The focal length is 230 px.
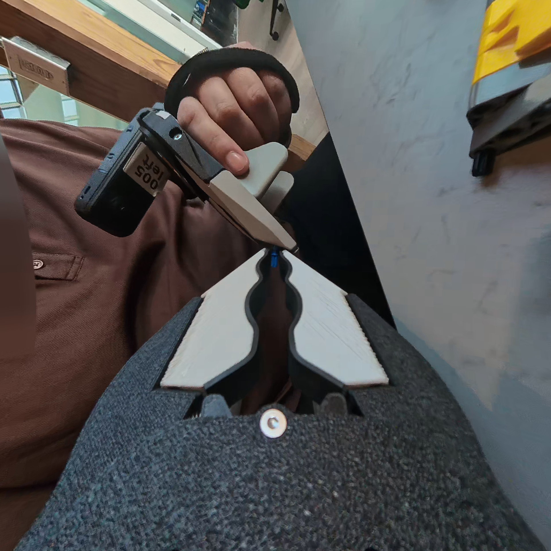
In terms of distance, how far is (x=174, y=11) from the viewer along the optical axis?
3.900 meters

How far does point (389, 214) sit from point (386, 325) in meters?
0.049

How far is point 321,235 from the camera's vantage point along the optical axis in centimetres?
30.4

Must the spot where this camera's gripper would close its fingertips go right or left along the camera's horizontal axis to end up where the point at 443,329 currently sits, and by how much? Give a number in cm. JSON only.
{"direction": "right", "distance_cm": 5.5}

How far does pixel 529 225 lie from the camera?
0.063m

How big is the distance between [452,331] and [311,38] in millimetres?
259

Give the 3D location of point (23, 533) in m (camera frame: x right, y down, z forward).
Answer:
(-0.194, 0.199, 0.178)

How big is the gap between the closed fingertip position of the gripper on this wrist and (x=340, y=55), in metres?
0.143

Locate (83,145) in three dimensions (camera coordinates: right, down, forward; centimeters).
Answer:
(-26.0, -17.5, 31.2)

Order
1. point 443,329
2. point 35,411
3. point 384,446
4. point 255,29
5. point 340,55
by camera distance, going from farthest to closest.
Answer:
point 255,29 → point 35,411 → point 340,55 → point 443,329 → point 384,446

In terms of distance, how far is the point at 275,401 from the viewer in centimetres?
26.1

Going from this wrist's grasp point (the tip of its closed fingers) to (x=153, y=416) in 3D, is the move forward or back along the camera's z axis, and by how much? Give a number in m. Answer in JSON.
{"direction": "back", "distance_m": 0.097}

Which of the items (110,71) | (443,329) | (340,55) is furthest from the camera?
(110,71)

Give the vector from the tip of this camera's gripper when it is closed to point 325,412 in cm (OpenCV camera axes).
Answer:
(1.3, 4.8, -9.6)

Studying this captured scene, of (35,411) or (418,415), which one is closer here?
(418,415)

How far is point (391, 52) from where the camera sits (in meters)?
0.118

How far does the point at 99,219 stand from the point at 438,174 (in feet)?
0.741

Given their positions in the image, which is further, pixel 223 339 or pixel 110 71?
pixel 110 71

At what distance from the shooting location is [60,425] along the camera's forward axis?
0.647 feet

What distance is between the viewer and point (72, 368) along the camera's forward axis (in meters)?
0.203

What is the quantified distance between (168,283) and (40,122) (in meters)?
0.289

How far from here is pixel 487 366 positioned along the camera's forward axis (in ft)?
0.211

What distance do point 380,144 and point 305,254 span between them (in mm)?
189

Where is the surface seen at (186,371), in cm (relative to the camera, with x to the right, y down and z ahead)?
(-2.6, 2.8, 6.7)

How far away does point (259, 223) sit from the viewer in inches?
5.52

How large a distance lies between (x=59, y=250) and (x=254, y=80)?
0.804 feet
